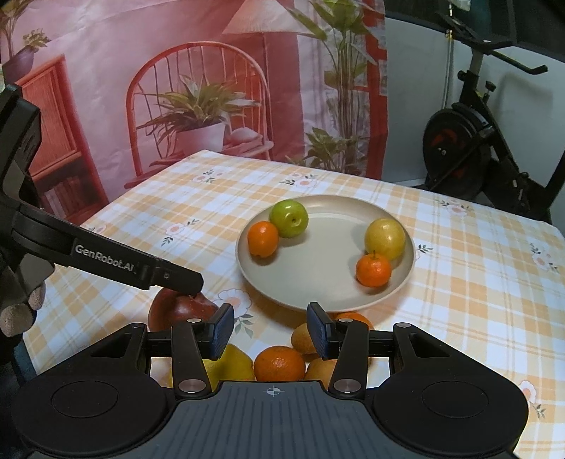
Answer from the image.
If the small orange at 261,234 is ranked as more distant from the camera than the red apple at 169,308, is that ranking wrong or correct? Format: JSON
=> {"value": "correct"}
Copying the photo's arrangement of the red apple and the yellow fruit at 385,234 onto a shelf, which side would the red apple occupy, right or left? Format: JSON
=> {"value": "left"}
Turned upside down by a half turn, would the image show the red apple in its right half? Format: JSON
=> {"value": "yes"}
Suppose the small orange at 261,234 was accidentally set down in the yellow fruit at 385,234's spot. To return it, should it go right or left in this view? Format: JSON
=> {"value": "left"}
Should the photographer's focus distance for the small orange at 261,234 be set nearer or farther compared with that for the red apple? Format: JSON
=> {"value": "farther"}
